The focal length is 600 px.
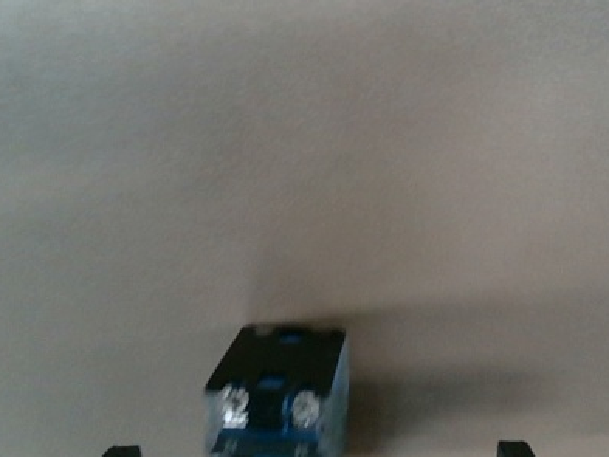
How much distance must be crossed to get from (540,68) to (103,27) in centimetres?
9.8

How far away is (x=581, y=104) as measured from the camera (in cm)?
12.8

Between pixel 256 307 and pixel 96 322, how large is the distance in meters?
0.047

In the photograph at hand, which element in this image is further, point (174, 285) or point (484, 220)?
point (174, 285)

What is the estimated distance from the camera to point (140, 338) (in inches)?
6.90

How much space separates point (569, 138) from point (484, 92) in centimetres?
2.2

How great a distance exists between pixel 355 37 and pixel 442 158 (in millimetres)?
34

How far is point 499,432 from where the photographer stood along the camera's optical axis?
0.168m

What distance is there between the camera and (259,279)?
16.1cm

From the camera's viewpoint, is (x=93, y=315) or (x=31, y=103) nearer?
(x=31, y=103)

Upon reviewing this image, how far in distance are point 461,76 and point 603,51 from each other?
1.20 inches

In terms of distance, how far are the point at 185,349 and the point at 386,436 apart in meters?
0.064

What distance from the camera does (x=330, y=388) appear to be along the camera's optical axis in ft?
0.467

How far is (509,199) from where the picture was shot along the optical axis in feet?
0.457

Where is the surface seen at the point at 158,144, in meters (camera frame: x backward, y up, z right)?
(-0.150, 0.020, -0.035)

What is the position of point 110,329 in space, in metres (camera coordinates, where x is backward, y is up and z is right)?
(-0.175, -0.029, -0.054)

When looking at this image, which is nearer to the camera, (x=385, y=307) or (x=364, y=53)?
(x=364, y=53)

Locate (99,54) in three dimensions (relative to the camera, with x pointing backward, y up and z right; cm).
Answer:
(-14.3, 4.0, -4.7)

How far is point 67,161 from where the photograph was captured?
0.510 feet

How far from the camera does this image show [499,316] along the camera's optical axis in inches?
6.01

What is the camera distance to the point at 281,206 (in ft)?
0.495
